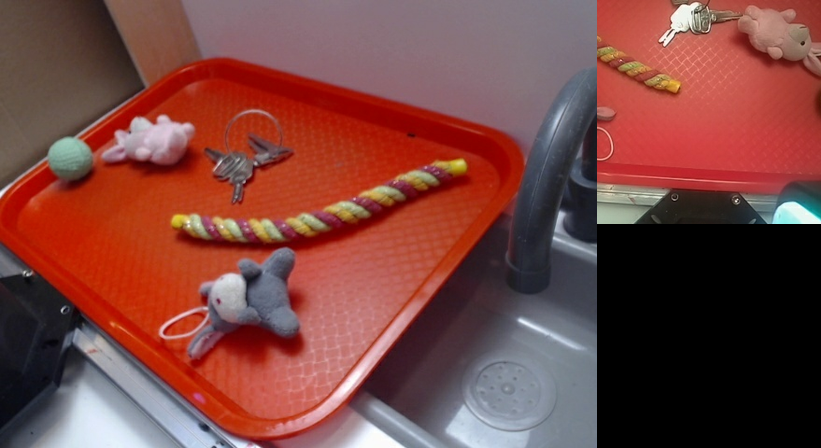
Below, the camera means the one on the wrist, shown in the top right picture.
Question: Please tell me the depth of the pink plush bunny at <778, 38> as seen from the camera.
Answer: Roughly 28.4 centimeters.

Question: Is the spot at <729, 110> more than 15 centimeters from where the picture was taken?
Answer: Yes.

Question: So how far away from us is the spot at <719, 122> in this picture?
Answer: Roughly 29.5 centimeters from the viewpoint.

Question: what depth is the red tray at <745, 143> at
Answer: The red tray at <745, 143> sits about 29.7 centimeters away.

